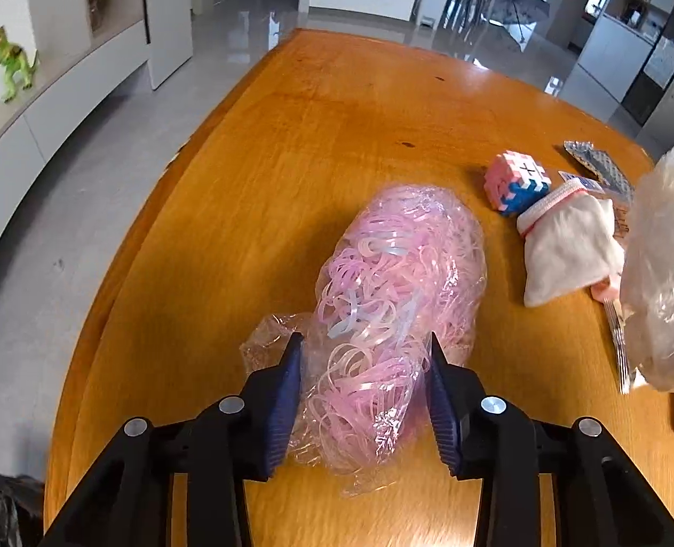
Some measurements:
Q: what is distance between the pink bag at (390, 314) and the bench at (309, 152)
[millimeters]
A: 179 mm.
Q: the camera and the pink bag at (390, 314) more than 60 mm apart? (Y/N)
A: Y.
Q: What's the distance to the bench at (309, 152) from the camera position in millimeters?
A: 243 mm.
Q: Relative to the camera, is the spot at (371, 195) farther off than the spot at (399, 264)? (Y/N)
A: Y.
Q: Which is at a greater distance from the camera, the spot at (98, 275) or the spot at (141, 225)?
A: The spot at (98, 275).
